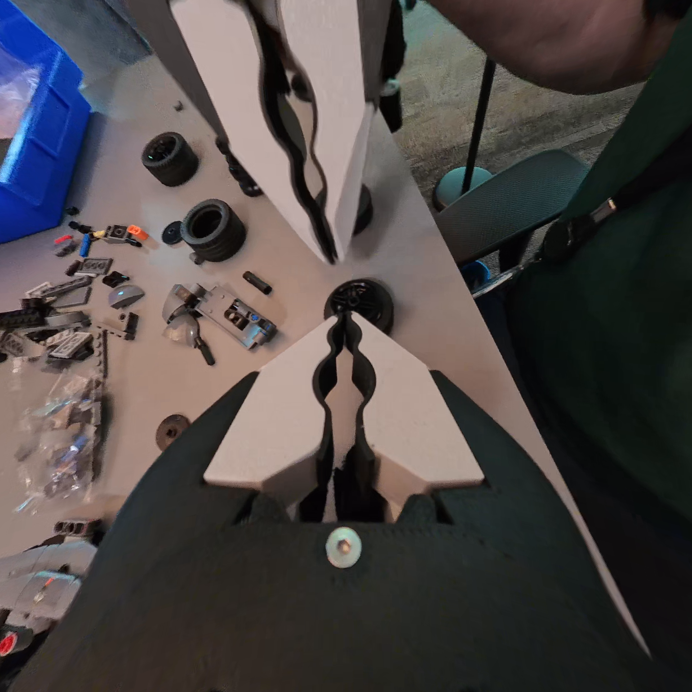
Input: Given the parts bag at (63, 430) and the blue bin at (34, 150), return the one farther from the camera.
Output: The blue bin
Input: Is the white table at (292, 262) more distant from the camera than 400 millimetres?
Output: No
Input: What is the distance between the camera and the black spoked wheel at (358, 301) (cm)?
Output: 17.1 centimetres
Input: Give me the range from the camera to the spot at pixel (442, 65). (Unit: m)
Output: 1.416 metres
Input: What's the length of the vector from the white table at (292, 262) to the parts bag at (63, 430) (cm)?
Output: 18.6 centimetres
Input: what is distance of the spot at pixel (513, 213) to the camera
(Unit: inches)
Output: 14.0 inches
